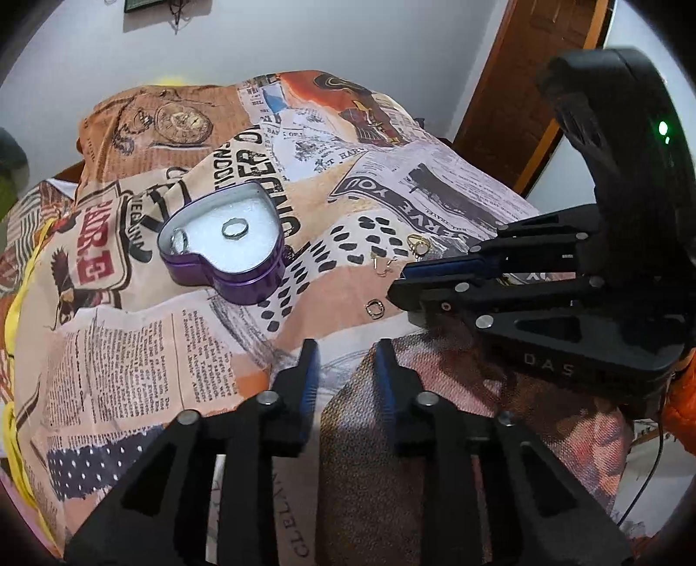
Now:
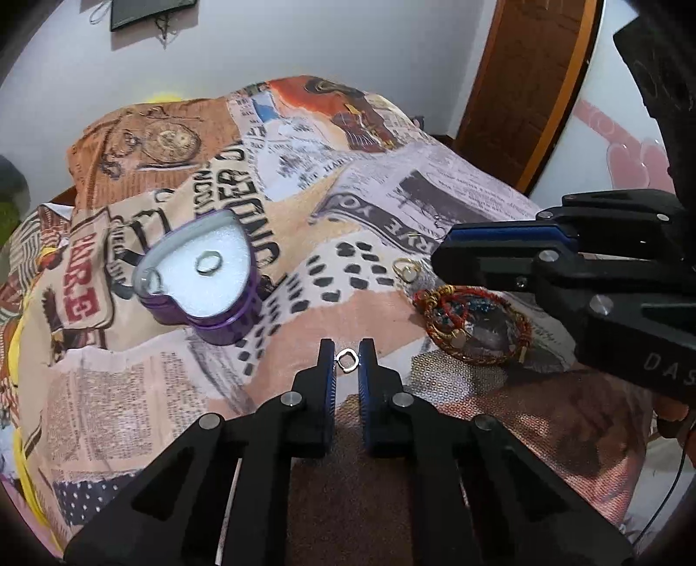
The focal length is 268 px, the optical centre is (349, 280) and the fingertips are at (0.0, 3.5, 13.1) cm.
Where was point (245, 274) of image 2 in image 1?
[271, 239]
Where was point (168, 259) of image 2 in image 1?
[194, 223]
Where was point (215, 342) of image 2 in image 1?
[239, 302]
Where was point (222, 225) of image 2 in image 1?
[248, 197]
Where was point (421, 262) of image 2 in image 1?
[430, 239]
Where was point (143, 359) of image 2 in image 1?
[162, 317]
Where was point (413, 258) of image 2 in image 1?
[423, 236]
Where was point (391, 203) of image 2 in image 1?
[403, 189]
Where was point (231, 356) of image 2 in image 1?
[254, 315]
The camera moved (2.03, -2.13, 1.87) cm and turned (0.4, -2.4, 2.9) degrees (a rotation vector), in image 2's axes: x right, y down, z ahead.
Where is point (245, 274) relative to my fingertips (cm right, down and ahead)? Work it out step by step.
Match in image 1: (271, 239)
Lens distortion: too large to triangulate
Depth by eye ≈ 16.2 cm
Right of the camera ≈ -6.7 cm
Down from the camera ≈ -0.4 cm
From the fingertips = (right, down, depth) - fingertips = (-6.7, -0.4, 16.2) - (0.0, 3.5, 13.1) = (-6.7, -3.9, 3.1) cm
Between the fingers? no
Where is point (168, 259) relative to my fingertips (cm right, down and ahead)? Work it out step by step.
Match in image 1: (194, 223)
Lens distortion: too large to triangulate
Depth by eye ≈ 17.1 cm
Right of the camera ≈ -13.9 cm
Down from the camera ≈ -1.6 cm
From the fingertips = (right, down, depth) - fingertips = (-13.9, -1.6, 17.1) - (0.0, 3.5, 13.1) = (-13.9, -5.1, 4.0) cm
Between the fingers? no
